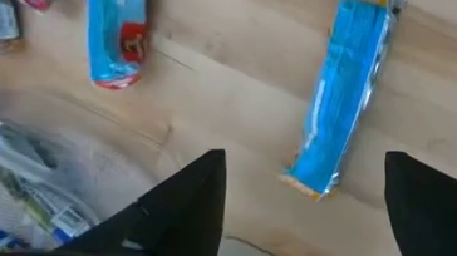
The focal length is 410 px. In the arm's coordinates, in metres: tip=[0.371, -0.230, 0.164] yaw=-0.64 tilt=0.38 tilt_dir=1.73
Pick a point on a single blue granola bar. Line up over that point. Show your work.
Single blue granola bar: pixel (347, 87)
Where the gripper would land: (349, 110)
Error right in the image ≈ -0.002 m
Error up in the image ≈ 0.014 m
Image right, in the arm's axes = (cos(yaw), sin(yaw)) = (cos(-0.64), sin(-0.64)) = (0.802, -0.597)
Image up, in the arm's axes = (-sin(yaw), cos(yaw)) = (0.597, 0.802)
Move = error right × image right + error up × image up = -0.002 × (0.802, -0.597) + 0.014 × (0.597, 0.802) = (0.007, 0.012) m
New position = tip + move = (0.371, -0.230) + (0.007, 0.012) = (0.378, -0.218) m
Length of the move = √(0.007² + 0.012²) = 0.014 m
Lined up to begin with (within 0.02 m)? 0.014 < 0.02, so yes
